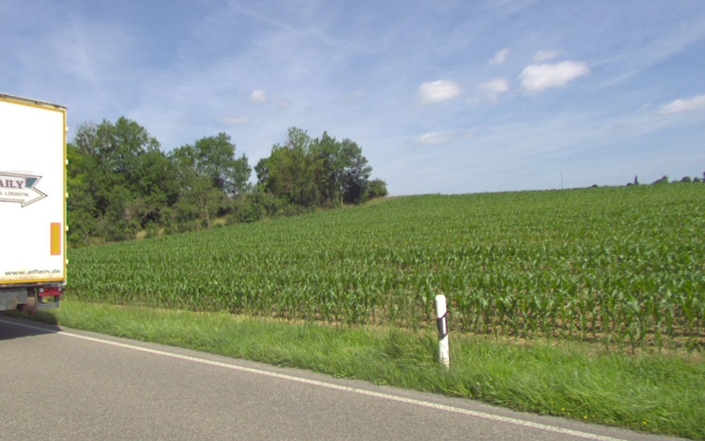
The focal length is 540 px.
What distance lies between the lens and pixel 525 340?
31.0 feet

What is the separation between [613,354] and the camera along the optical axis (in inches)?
330

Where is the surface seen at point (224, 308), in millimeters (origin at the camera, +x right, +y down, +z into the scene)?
(-3211, 2150, 13306)

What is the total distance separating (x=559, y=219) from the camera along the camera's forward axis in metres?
33.5

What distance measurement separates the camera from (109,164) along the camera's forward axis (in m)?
8.37

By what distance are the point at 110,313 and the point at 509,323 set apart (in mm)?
7804

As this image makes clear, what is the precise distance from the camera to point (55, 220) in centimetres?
748

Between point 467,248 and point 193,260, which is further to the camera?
point 193,260

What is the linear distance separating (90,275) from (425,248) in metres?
16.9

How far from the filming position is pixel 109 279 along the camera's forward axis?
8253mm

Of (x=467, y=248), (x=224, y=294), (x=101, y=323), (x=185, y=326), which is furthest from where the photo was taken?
(x=467, y=248)

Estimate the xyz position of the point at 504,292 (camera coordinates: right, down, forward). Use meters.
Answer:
(3.26, 1.53, 12.34)

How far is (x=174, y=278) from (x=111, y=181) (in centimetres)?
1064

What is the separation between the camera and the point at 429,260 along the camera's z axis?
18478 mm

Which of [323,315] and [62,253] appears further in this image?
[323,315]

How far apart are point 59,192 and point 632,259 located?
13.8 m

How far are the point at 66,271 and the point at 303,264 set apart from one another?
14.1m

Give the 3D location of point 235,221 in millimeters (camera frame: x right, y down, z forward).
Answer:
(-17152, 128, 78372)

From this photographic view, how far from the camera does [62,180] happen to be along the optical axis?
760 cm

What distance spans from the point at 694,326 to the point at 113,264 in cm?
881

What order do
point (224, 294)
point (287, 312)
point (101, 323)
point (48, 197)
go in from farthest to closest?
point (224, 294)
point (287, 312)
point (101, 323)
point (48, 197)

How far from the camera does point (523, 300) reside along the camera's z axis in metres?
10.5

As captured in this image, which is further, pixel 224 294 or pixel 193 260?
pixel 193 260
